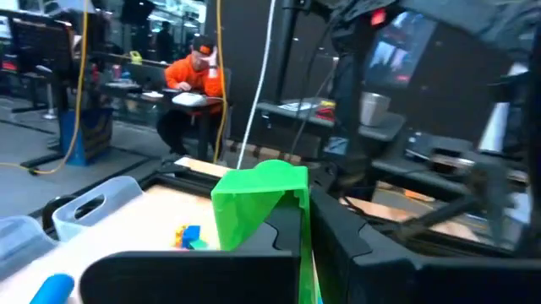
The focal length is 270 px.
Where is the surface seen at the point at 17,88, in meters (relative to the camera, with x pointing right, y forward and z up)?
(-3.338, 3.536, 0.872)

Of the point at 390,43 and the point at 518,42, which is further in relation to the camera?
the point at 390,43

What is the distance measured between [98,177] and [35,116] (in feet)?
6.556

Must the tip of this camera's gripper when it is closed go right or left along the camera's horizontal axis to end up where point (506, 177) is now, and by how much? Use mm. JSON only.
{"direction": "right", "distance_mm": 223}

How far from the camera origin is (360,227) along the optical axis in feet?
0.233

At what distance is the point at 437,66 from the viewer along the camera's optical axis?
4.006ft

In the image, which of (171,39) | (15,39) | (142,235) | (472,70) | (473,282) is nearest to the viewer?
(473,282)

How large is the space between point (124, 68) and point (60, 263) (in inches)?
88.50

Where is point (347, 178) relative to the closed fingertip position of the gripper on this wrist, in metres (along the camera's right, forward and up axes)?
(0.121, 0.376, -0.023)

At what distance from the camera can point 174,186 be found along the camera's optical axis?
58.6 cm

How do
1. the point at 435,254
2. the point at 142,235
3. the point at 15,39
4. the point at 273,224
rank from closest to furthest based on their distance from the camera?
the point at 273,224, the point at 142,235, the point at 435,254, the point at 15,39

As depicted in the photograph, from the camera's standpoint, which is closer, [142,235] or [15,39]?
[142,235]

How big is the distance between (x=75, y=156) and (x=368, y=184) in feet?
8.330

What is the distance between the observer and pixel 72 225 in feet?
1.249

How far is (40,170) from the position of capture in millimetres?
2196

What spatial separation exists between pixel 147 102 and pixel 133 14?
82.82 inches

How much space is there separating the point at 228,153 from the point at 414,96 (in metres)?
2.384

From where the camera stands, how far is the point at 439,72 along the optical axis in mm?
1230

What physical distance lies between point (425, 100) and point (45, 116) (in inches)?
162.45

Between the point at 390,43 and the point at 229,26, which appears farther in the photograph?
the point at 229,26

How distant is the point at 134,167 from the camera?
2.534m

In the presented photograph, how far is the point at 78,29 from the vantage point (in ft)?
6.128

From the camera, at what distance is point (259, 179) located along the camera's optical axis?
0.103 meters

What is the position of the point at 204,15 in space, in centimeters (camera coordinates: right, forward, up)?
(-79.7, 318.2, 163.2)

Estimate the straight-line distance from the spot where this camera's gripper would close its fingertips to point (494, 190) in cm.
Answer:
27.2

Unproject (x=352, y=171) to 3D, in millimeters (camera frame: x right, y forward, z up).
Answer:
(141, 484, -28)

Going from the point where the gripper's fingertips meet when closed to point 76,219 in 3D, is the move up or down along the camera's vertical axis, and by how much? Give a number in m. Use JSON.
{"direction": "down", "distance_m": 0.078}
